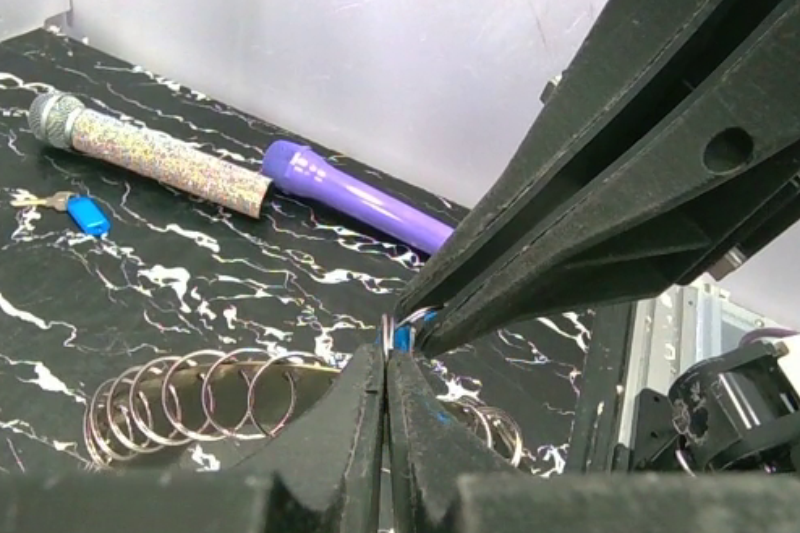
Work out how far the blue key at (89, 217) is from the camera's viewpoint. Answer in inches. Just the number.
21.1
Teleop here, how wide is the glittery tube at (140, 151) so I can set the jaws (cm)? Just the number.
4.0
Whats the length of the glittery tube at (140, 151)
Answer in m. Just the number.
0.184
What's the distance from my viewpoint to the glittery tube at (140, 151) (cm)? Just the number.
57.1
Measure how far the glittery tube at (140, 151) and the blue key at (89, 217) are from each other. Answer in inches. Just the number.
3.1
